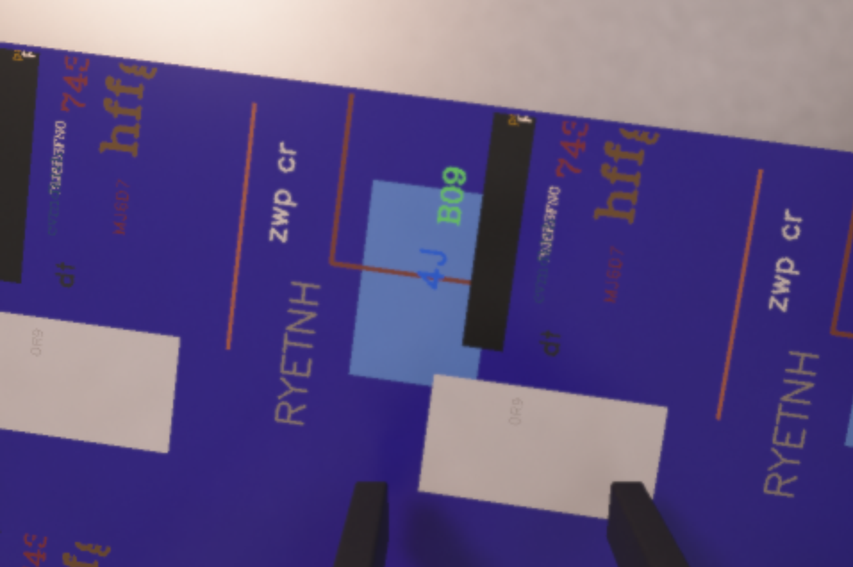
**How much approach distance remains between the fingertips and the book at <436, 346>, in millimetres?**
15 millimetres

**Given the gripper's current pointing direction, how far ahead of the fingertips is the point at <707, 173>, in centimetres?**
1.8 centimetres

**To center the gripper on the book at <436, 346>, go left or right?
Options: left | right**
left

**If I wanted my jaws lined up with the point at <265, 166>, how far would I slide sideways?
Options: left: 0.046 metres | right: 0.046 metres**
left: 0.046 metres

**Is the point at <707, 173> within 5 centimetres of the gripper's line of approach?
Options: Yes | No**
No

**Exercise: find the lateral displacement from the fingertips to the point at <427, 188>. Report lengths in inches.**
Left: 0.5 inches

